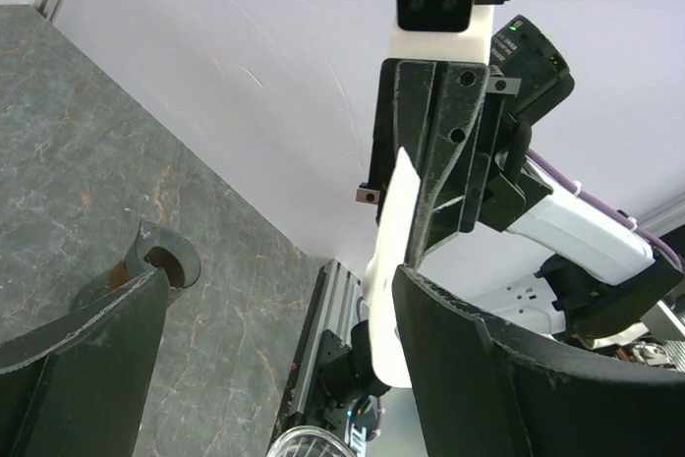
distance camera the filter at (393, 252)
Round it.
7 inches
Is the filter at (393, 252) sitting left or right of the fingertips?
Right
